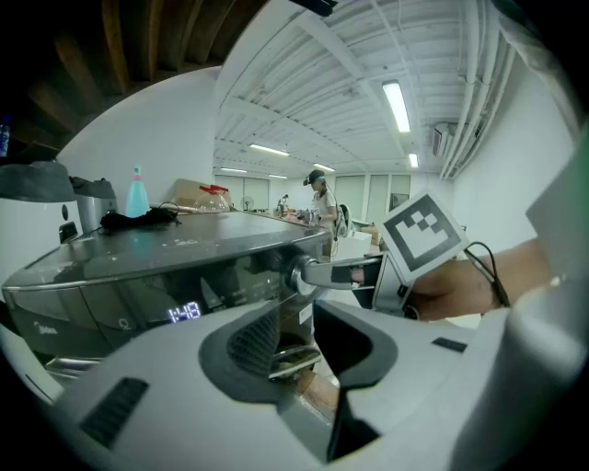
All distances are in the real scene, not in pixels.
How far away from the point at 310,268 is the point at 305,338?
207mm

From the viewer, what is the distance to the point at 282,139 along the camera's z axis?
10.699ft

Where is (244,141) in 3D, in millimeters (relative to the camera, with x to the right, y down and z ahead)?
(-1409, -2522, 3301)

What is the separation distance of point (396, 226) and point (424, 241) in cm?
2.8

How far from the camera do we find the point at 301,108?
1.963 m

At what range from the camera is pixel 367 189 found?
15.200 ft

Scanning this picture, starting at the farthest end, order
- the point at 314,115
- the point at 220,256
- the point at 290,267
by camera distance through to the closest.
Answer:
1. the point at 314,115
2. the point at 290,267
3. the point at 220,256

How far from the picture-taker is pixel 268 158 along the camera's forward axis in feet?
15.223

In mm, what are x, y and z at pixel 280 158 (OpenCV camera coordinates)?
(-543, -2651, 4625)

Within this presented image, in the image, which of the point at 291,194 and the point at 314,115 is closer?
the point at 314,115

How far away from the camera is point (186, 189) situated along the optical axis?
1.054 m

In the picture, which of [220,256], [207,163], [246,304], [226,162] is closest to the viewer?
[220,256]

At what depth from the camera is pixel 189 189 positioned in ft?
3.539

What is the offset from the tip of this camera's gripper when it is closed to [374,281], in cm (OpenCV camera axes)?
(7.3, -0.3, 1.7)

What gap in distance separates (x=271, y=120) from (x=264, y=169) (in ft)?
10.323

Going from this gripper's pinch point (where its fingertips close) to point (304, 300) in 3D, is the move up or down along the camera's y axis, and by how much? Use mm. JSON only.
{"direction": "down", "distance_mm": 75}

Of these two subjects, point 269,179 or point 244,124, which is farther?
point 269,179

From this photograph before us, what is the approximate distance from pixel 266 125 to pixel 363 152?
2832 mm

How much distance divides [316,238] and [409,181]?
5.660 meters

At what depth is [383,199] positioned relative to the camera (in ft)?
14.613

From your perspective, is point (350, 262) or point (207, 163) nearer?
point (350, 262)

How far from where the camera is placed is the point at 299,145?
3.621 meters

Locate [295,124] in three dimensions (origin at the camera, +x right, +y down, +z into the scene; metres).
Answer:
(0.011, -2.259, 2.475)

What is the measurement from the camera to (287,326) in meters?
0.220

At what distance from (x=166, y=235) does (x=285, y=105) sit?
2.796 m

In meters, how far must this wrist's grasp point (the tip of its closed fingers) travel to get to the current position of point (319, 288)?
0.193

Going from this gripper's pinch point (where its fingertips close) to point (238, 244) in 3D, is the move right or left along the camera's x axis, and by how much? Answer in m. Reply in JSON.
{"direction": "left", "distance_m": 0.083}
